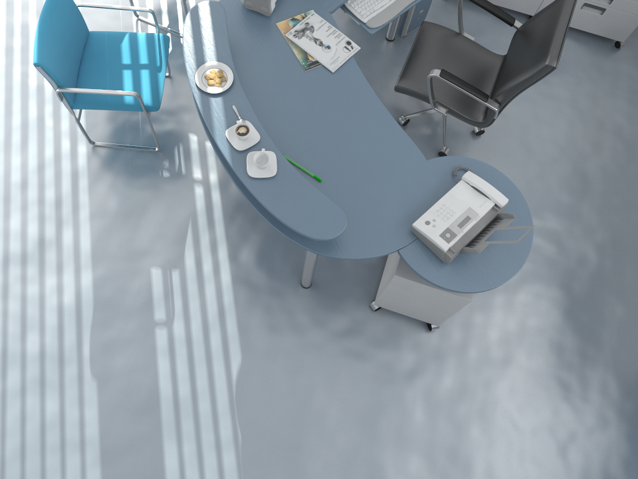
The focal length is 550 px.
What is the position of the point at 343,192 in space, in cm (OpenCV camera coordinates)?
(10, -20, 234)

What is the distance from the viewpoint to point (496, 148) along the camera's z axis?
336cm

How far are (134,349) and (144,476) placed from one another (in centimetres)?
60

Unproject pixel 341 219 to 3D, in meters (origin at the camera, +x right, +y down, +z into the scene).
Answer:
(0.09, -0.08, 2.14)

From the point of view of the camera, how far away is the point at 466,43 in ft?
10.1

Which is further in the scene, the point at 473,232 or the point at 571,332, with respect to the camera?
the point at 571,332

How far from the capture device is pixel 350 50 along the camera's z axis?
2.59 meters

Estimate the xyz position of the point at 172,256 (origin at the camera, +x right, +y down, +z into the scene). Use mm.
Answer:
(-789, 89, 2970)

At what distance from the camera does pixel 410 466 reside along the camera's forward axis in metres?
2.69

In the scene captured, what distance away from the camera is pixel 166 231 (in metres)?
3.02

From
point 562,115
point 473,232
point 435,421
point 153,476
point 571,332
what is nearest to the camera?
point 473,232

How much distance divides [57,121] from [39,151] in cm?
21

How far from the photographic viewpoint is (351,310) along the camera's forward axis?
294 cm

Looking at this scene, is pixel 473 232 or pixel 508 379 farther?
pixel 508 379

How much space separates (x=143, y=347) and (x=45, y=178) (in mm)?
1124

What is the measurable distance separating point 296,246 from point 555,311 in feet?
4.80

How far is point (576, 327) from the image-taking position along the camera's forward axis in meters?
3.00

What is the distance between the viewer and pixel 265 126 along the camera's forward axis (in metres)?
2.42

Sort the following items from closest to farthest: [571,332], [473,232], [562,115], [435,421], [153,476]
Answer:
1. [473,232]
2. [153,476]
3. [435,421]
4. [571,332]
5. [562,115]

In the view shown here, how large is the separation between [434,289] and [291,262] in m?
0.90

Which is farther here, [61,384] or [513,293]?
[513,293]

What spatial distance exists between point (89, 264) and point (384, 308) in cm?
157

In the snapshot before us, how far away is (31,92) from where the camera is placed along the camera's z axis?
3.25 metres
